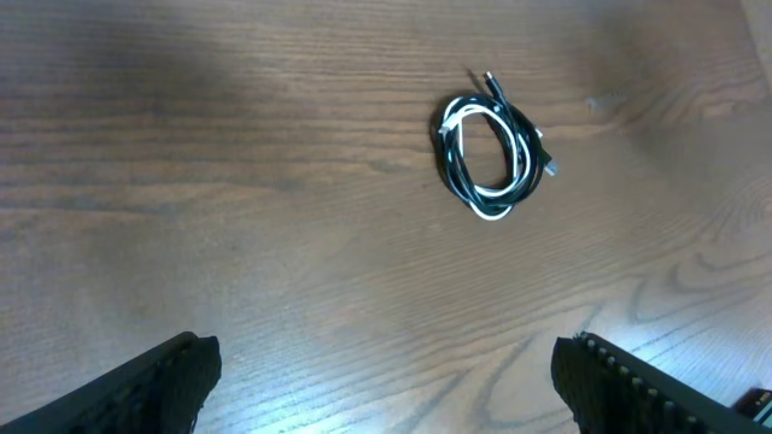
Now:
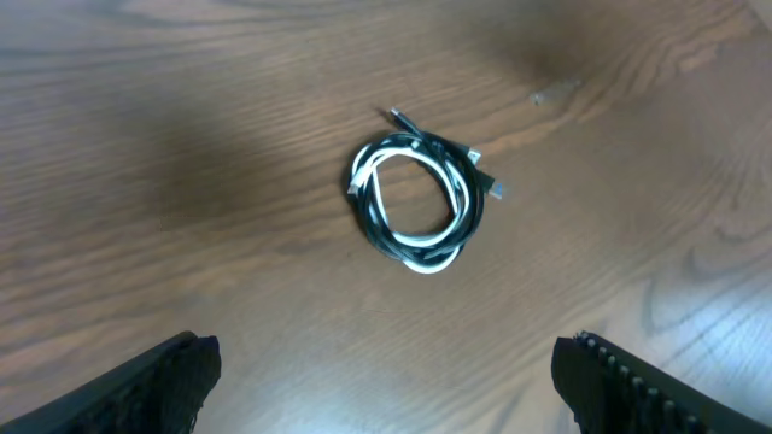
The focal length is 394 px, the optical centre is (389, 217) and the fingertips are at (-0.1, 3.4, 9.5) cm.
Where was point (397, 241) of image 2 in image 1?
[470, 185]
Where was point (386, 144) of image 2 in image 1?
[474, 101]
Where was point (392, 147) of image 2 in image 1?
[479, 105]
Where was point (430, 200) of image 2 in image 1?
[494, 160]
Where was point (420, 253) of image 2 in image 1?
[483, 201]
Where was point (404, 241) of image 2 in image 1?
[474, 187]
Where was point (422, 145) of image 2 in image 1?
[502, 111]
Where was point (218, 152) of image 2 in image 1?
[337, 63]
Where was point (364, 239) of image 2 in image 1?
[438, 176]
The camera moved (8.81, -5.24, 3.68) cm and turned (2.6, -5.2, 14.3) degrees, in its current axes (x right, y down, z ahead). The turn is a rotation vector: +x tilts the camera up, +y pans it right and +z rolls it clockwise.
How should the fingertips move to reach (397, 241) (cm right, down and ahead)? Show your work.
Same point in image 1: (470, 185)
Lens distortion: small
Corrected for the turn = (470, 185) rotated by (-2.6, 5.2, -14.3) degrees = (499, 178)
Shift in x = 499 - 397 = 102 px
Pixels from centre = 499 - 389 = 110 px
Depth = (focal length × move right - pixels from centre × move ahead) / shift = (394 × 8.81 - 110 × 3.68) / 102 = (3471.14 - 404.8) / 102 = 3066.34 / 102 = 30.1 cm
Right of the camera = (x - centre x) × depth / focal length = (397 - 389) × 30.1 / 394 = 0.6 cm
Down from the camera = (y - centre y) × depth / focal length = (241 - 217) × 30.1 / 394 = 1.8 cm
Offset = (right, down, depth) - fingertips = (0.6, 1.8, 30.1) - (-0.1, 3.4, 9.5) = (0.7, -1.6, 20.6) cm
Between the fingers? no
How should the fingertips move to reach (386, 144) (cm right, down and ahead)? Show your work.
Same point in image 1: (474, 101)
Lens distortion: small
Corrected for the turn = (474, 101) rotated by (-2.6, 5.2, -14.3) degrees = (481, 96)
Shift in x = 481 - 386 = 95 px
Pixels from centre = 481 - 389 = 92 px
Depth = (focal length × move right - pixels from centre × move ahead) / shift = (394 × 8.81 - 92 × 3.68) / 95 = (3471.14 - 338.56) / 95 = 3132.58 / 95 = 33.0 cm
Right of the camera = (x - centre x) × depth / focal length = (386 - 389) × 33.0 / 394 = -0.3 cm
Down from the camera = (y - centre y) × depth / focal length = (144 - 217) × 33.0 / 394 = -6.1 cm
Offset = (right, down, depth) - fingertips = (-0.3, -6.1, 33.0) - (-0.1, 3.4, 9.5) = (-0.2, -9.5, 23.5) cm
Between the fingers? no
